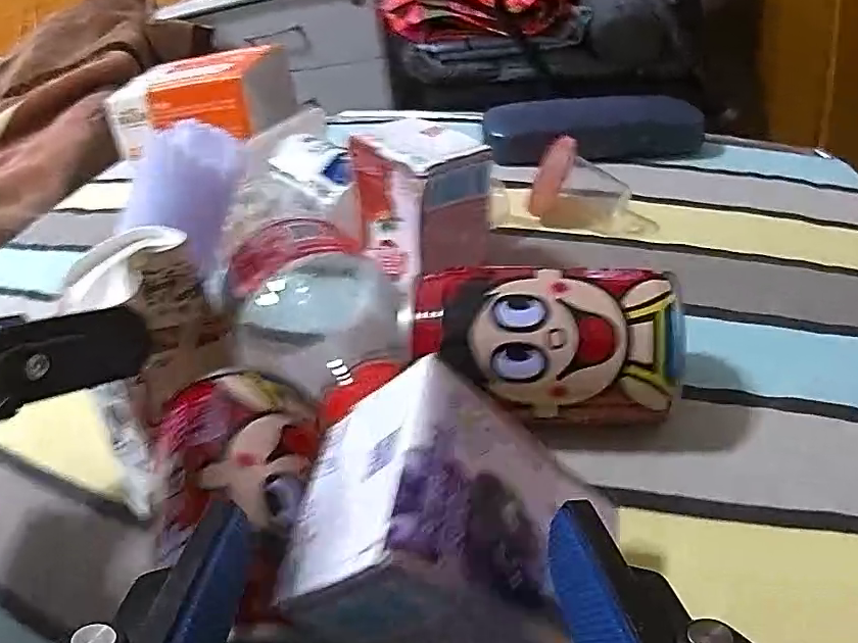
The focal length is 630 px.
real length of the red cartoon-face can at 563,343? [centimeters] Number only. 8.1
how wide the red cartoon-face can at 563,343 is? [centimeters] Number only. 4.6
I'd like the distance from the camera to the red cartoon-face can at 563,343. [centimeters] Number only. 17.6
